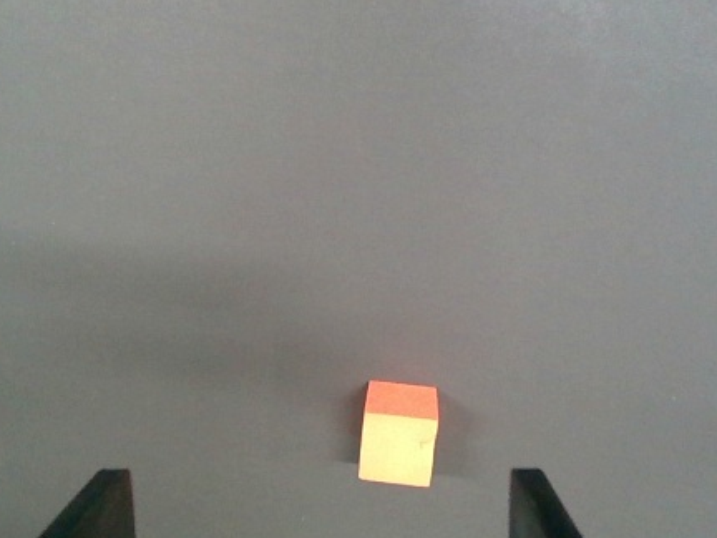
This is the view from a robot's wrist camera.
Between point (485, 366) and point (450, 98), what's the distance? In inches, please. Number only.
9
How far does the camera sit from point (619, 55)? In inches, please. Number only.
19
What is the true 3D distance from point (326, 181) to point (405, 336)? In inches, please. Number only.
6
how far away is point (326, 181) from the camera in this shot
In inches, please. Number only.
21
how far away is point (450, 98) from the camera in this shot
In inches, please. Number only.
20
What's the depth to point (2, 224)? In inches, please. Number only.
22
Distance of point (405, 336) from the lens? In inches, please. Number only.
22
